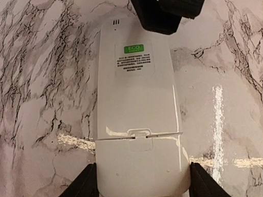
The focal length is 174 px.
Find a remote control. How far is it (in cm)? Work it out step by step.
Pixel: (135, 110)
Edge pixels: (97, 108), (177, 105)
Size in the image = √((177 − 97)² + (108 − 105)²) = 80 px
True size ≈ 5.2 cm
Distance from the camera = focal length × true size / size in the image = 174 × 5.2 / 80 = 11.3 cm
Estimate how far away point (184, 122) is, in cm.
12.2
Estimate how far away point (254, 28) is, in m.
0.166
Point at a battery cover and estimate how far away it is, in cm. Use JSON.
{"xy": [141, 161], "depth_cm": 9.0}
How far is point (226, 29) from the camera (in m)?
0.164
